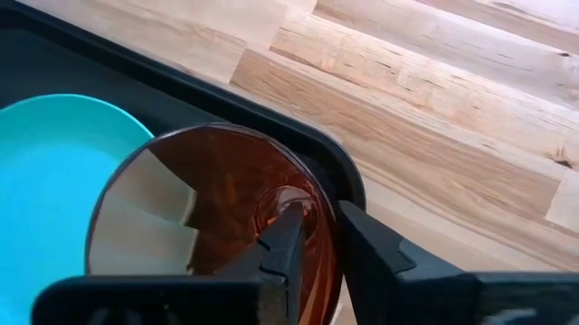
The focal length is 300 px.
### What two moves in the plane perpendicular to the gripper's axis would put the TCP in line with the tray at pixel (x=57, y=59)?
Move 255 mm to the left and 51 mm up.

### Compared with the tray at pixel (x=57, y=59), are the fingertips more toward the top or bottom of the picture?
The fingertips are nearer the bottom of the picture than the tray at pixel (x=57, y=59).

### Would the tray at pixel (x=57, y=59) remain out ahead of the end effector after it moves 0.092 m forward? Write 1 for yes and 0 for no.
1

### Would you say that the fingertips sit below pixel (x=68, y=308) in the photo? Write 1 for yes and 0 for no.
0.

